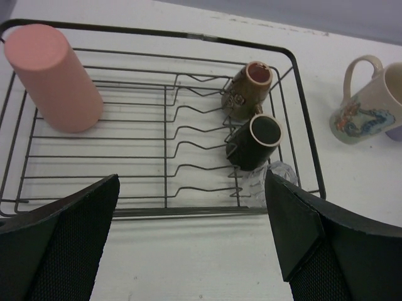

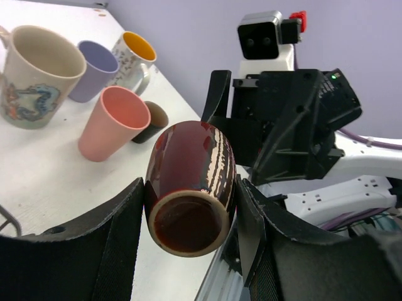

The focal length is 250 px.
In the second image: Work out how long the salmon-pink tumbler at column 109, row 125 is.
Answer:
139 millimetres
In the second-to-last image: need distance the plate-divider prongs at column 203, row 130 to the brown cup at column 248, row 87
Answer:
113 millimetres
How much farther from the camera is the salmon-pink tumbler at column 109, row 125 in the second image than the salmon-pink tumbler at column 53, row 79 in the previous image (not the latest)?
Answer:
108 millimetres
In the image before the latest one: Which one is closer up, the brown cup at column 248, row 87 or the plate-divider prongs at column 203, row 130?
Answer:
the brown cup
